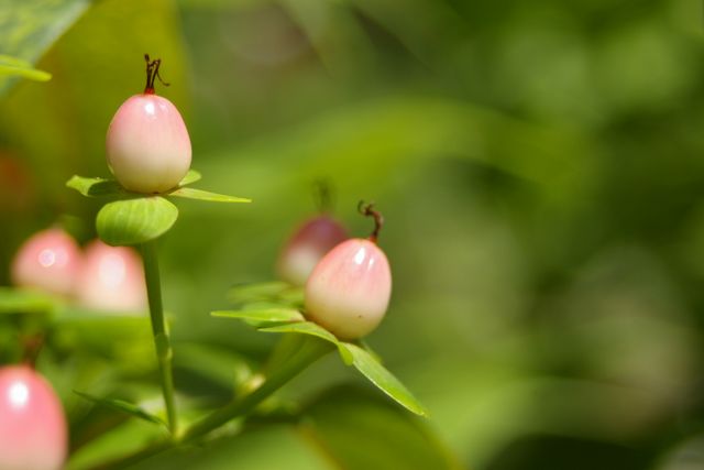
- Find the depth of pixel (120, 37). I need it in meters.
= 0.252
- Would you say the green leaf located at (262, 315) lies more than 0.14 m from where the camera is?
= yes
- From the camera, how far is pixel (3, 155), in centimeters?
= 25.8
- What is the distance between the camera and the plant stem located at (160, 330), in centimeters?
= 19.6
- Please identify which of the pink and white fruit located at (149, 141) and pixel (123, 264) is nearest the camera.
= pink and white fruit located at (149, 141)
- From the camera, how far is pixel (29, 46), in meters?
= 0.213
